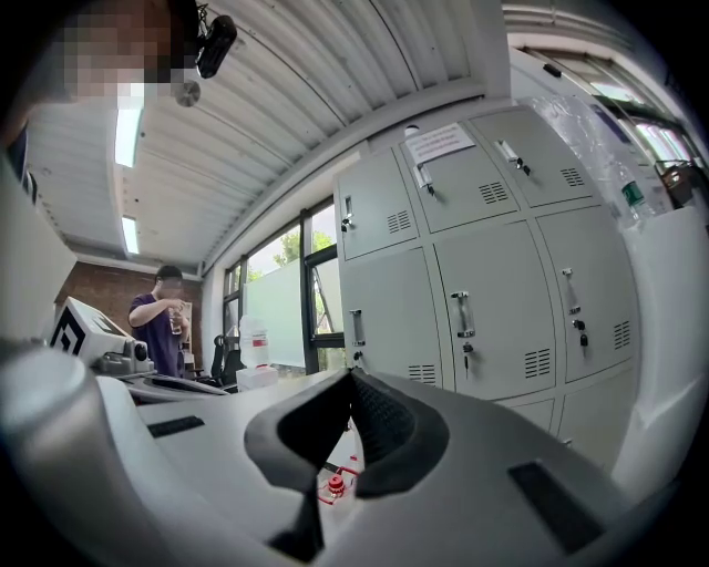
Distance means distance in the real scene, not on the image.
[request] What's the as-the-crow-flies distance from the spot at pixel 324,308 to the spot at pixel 309,265?
[reply] approximately 0.48 metres
[request] What's the as-the-crow-flies distance from the spot at pixel 299,290 to the spot at pixel 257,378?
[reply] approximately 0.97 metres
[request] What's the as-the-crow-flies distance from the spot at pixel 470,203 to the spot at pixel 214,265?
[reply] approximately 4.18 metres
[request] What is the depth value of the spot at pixel 470,203?
[reply] approximately 0.38 metres
